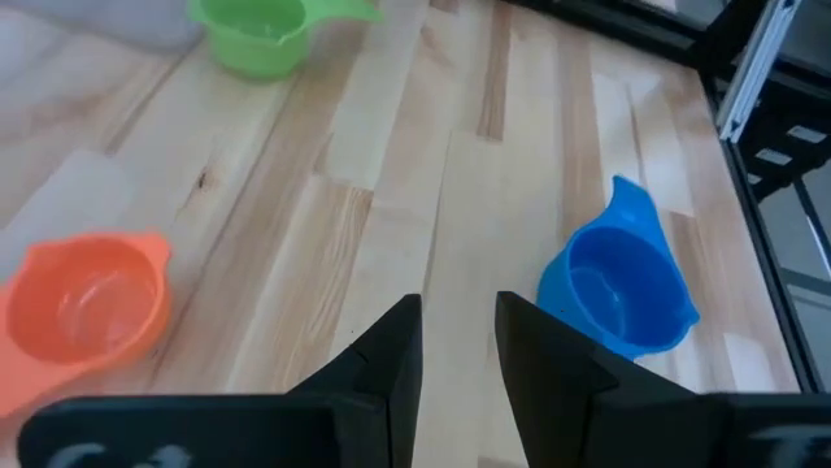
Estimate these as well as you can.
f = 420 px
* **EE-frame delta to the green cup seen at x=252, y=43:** left by 12 centimetres, then up by 8 centimetres, then forward by 21 centimetres
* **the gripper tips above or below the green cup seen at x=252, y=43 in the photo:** below
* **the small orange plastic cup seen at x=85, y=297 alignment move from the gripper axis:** left by 17 centimetres, then down by 4 centimetres
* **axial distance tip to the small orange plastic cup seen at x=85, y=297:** 8 centimetres
